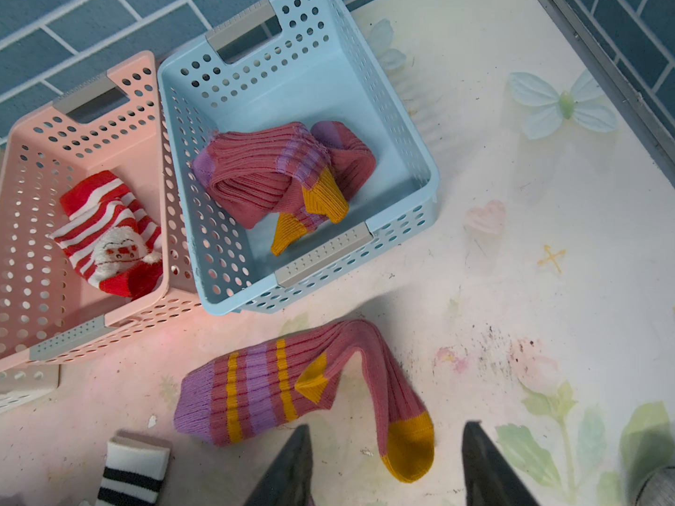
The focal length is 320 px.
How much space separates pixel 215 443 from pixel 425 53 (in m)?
0.457

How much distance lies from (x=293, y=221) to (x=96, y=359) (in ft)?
0.931

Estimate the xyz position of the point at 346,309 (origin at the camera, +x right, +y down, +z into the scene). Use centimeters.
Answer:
(1.1, 5.3, 31.8)

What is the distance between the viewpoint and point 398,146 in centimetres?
33.9

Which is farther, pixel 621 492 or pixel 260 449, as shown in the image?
pixel 260 449

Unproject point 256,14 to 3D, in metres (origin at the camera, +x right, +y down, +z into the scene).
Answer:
(-0.088, -0.252, 0.375)

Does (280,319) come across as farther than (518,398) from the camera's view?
Yes

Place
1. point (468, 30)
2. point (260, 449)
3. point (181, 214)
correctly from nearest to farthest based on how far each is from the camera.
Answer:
point (260, 449)
point (181, 214)
point (468, 30)

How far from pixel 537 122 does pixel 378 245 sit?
0.209 m

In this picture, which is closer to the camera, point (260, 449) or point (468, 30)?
point (260, 449)

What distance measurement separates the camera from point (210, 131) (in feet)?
1.394

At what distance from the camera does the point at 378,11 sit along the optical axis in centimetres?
43.2

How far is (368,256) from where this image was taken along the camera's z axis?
1.027 feet

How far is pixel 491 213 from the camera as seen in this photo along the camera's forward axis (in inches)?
11.67

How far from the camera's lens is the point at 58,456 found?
0.386 m

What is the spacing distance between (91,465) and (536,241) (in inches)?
19.77

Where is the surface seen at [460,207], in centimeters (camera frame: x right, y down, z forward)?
(12.6, -4.3, 30.9)

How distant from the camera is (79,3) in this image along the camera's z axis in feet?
1.318

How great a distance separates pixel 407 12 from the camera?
41.3 centimetres

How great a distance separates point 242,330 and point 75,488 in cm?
23.0

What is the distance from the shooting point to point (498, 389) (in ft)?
0.822

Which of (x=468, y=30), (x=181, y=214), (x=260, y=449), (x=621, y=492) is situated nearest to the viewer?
(x=621, y=492)

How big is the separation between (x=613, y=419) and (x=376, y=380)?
0.186 metres
